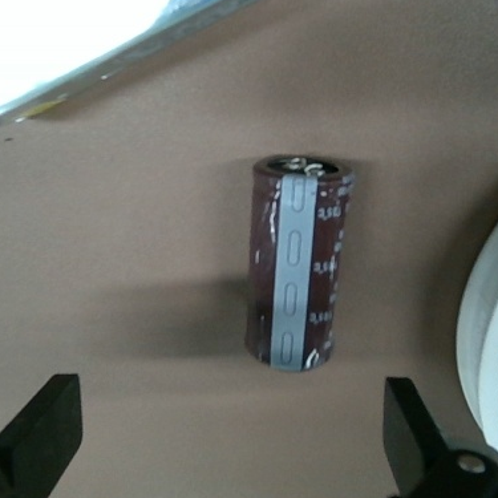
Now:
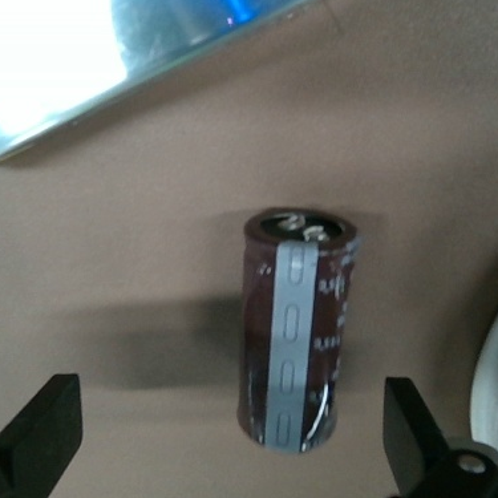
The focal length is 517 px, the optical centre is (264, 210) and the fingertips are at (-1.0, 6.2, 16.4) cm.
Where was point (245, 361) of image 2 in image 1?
[253, 288]
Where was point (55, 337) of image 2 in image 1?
[81, 304]
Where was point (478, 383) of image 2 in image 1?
[463, 318]
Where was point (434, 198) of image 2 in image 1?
[423, 143]
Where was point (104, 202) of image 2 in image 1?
[127, 152]
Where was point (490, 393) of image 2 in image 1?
[473, 325]
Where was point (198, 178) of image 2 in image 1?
[211, 129]
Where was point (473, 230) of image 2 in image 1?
[458, 173]
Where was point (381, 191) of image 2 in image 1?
[375, 138]
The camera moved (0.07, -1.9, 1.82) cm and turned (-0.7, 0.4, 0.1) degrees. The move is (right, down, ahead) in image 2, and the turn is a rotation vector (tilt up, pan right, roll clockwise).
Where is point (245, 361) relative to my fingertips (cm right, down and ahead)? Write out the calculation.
Same point in image 1: (253, 288)
Lens distortion: small
Corrected for the turn = (253, 288) rotated by (0.7, -0.4, -0.1) degrees = (250, 282)
Parallax in y = 282 - 361 = -79 px
Pixels from centre = 282 - 210 = 72 px
Depth = (focal length * move down - pixels from centre * move ahead) / parallax = (517 * (-1.9) - 72 * 1.82) / (-79) = (-982.3 - 131.04) / (-79) = -1113.34 / (-79) = 14.1 cm
Right of the camera = (x - centre x) * depth / focal length = (245 - 264) * 14.1 / 517 = -0.5 cm
Down from the camera = (y - centre y) * depth / focal length = (361 - 210) * 14.1 / 517 = 4.1 cm
From the fingertips = (right, down, depth) - fingertips = (-0.5, 4.1, 14.1) - (-1.0, 6.2, 16.4) = (0.5, -2.1, -2.3) cm
Between the fingers? no
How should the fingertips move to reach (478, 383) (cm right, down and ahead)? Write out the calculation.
Same point in image 1: (463, 318)
Lens distortion: small
Corrected for the turn = (463, 318) rotated by (0.7, -0.4, -0.1) degrees = (459, 311)
Parallax in y = 311 - 383 = -72 px
Pixels from centre = 311 - 210 = 101 px
Depth = (focal length * move down - pixels from centre * move ahead) / parallax = (517 * (-1.9) - 101 * 1.82) / (-72) = (-982.3 - 183.82) / (-72) = -1166.12 / (-72) = 16.2 cm
Right of the camera = (x - centre x) * depth / focal length = (478 - 264) * 16.2 / 517 = 6.7 cm
Down from the camera = (y - centre y) * depth / focal length = (383 - 210) * 16.2 / 517 = 5.4 cm
From the fingertips = (right, down, depth) - fingertips = (6.7, 5.4, 16.2) - (-1.0, 6.2, 16.4) = (7.7, -0.8, -0.2) cm
Between the fingers? no
